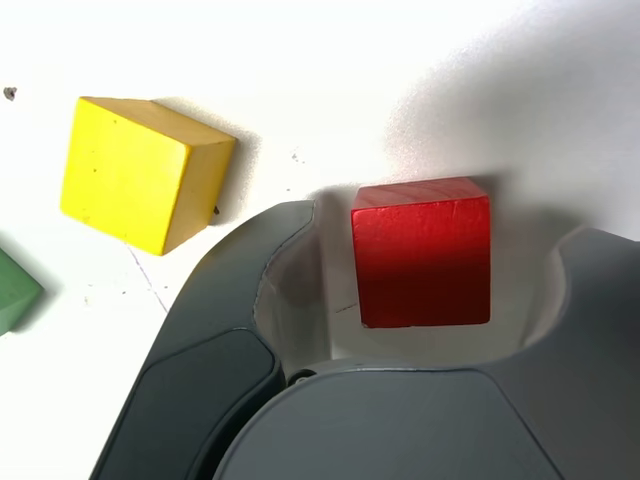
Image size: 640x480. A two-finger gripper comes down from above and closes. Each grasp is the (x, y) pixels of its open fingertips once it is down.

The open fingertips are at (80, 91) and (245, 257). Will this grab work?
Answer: Yes

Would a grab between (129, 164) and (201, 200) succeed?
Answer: No

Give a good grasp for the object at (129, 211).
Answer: [[139, 253], [199, 65]]

